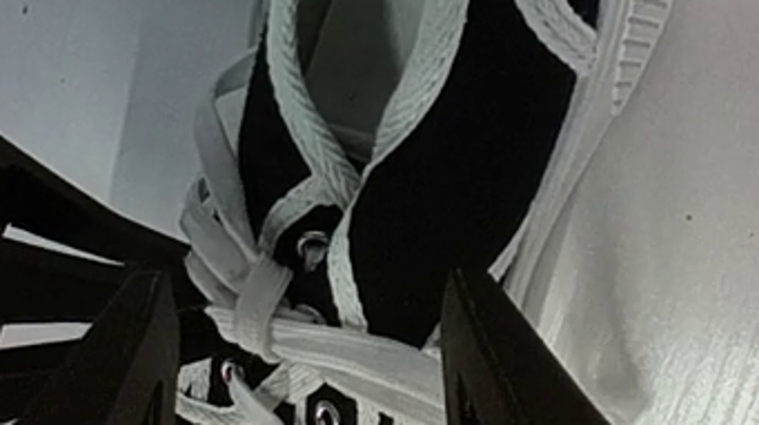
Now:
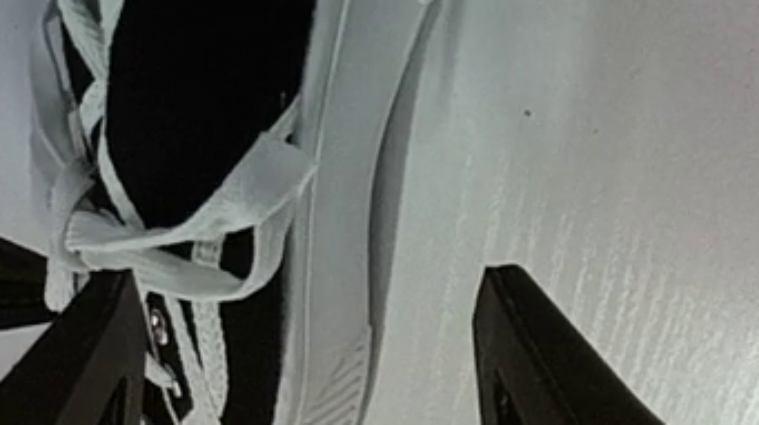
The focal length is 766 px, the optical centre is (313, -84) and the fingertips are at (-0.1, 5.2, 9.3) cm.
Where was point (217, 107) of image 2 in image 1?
[476, 214]
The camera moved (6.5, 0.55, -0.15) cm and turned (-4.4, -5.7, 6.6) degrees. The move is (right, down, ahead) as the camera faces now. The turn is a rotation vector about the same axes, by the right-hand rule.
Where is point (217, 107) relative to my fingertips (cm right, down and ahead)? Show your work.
In image 1: (476, 214)
Lens distortion: noticeable, but triangulation still works here
Without the rotation = (476, 214) rotated by (4.4, 5.7, -6.6) degrees = (583, 131)
Disparity in x = 583 - 217 = 366 px
Pixels from centre = 583 - 313 = 270 px
Depth = (focal length · move right - pixels from centre · move ahead) / disparity = (766 · 6.5 - 270 · (-0.15)) / 366 = (4979 - (-40.5)) / 366 = 5019.5 / 366 = 13.7 cm
Right of the camera = (x - centre x) · depth / focal length = (217 - 313) · 13.7 / 766 = -1.7 cm
Down from the camera = (y - centre y) · depth / focal length = (107 - (-84)) · 13.7 / 766 = 3.4 cm
From the fingertips = (right, down, depth) - fingertips = (-1.7, 3.4, 13.7) - (-0.1, 5.2, 9.3) = (-1.6, -1.8, 4.4) cm
Would closing now pinch that exact spot? no
